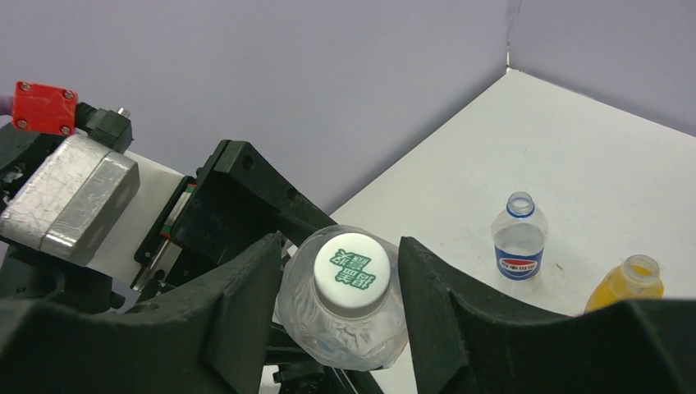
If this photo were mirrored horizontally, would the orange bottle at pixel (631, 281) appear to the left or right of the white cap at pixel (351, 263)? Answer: left
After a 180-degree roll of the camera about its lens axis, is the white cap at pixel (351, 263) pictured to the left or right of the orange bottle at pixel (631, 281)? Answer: right
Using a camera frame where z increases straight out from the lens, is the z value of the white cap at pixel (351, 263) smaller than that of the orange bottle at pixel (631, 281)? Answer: yes
